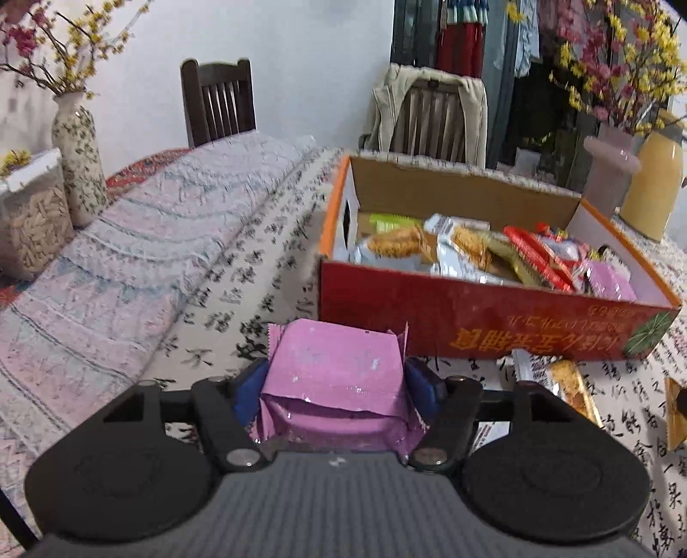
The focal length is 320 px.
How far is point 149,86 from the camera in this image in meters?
0.544

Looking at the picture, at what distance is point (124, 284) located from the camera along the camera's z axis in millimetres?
245

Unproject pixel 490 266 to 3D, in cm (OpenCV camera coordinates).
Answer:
(15.4, -1.9, 29.8)

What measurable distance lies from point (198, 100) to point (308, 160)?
461 mm

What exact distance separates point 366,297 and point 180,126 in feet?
2.698

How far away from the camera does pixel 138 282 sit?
250mm

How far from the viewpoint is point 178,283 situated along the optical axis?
233 millimetres

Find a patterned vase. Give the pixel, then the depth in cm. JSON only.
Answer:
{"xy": [77, 150], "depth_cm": 28.9}

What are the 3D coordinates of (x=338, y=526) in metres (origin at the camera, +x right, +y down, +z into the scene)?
(0.000, 0.039, 0.041)

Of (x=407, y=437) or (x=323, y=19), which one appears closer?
(x=407, y=437)

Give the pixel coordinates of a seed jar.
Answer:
(30, 223)

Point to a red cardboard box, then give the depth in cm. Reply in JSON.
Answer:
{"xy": [472, 326], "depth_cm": 18.7}

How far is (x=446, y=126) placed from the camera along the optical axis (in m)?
1.227

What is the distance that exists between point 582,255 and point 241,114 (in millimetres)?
1130

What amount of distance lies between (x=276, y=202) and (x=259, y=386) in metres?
0.323

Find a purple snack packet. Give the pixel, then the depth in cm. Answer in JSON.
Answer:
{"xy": [335, 365], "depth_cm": 13.1}

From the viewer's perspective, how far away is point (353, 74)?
1.587m

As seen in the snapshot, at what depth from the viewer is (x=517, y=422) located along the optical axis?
70 millimetres

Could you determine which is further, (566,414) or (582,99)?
(582,99)

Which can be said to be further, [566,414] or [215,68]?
[215,68]

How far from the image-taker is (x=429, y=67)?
131.7 cm
